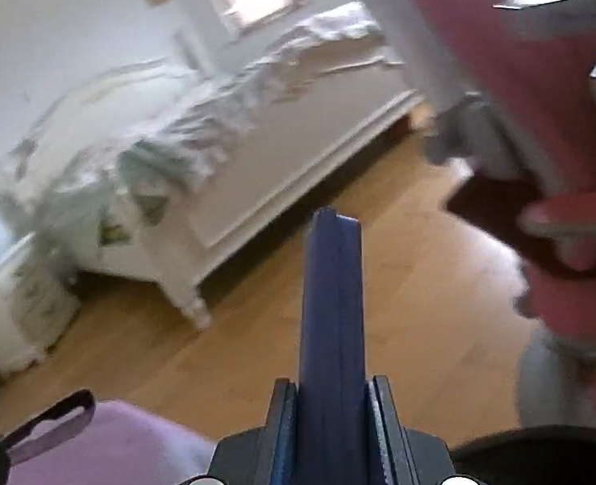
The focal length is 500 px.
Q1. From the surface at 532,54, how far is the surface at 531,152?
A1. about 0.09 m

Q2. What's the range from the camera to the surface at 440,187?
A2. about 1.92 m

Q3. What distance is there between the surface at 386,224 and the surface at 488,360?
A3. about 0.90 m

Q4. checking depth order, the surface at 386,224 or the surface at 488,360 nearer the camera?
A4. the surface at 488,360

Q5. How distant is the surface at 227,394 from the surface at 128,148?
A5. about 0.97 m

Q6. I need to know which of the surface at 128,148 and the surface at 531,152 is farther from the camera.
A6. the surface at 128,148

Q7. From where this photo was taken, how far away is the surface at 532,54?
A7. about 0.41 m

